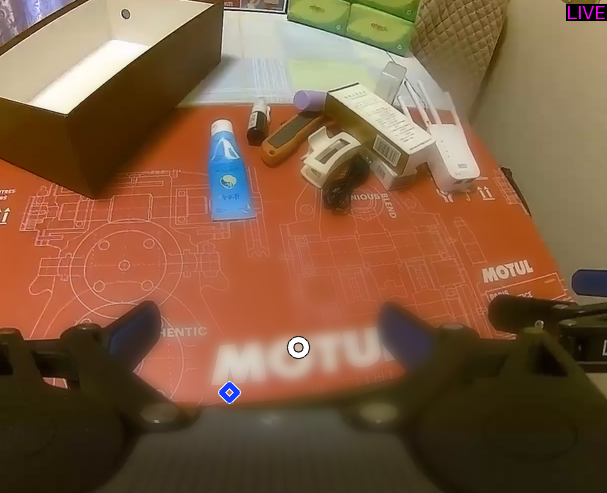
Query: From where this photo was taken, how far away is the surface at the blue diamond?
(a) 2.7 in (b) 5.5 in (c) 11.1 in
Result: c
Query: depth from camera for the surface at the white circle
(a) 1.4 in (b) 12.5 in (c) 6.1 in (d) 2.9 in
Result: b
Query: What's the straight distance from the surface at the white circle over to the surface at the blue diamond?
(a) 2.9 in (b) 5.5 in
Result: a
